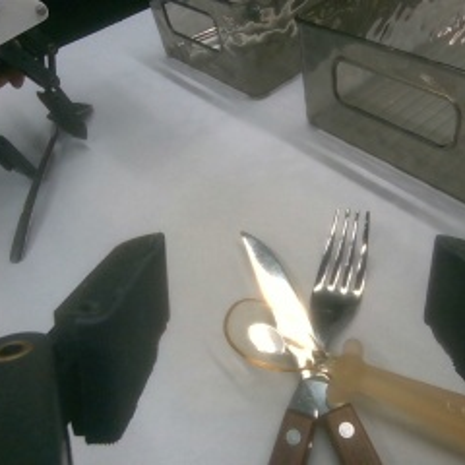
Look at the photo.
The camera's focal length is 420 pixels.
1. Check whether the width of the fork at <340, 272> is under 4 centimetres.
yep
